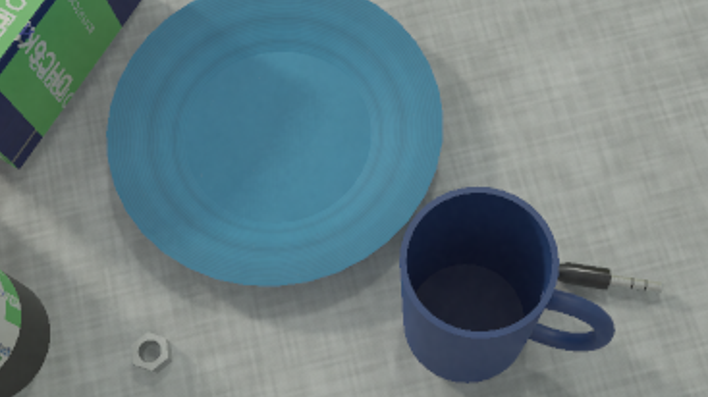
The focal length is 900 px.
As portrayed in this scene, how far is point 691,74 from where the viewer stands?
551 mm

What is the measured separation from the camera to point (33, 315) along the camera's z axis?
0.499 metres

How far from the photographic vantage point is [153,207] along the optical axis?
0.526m

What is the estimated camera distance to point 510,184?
533 mm

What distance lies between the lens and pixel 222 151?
54.8cm

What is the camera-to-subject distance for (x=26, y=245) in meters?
0.539
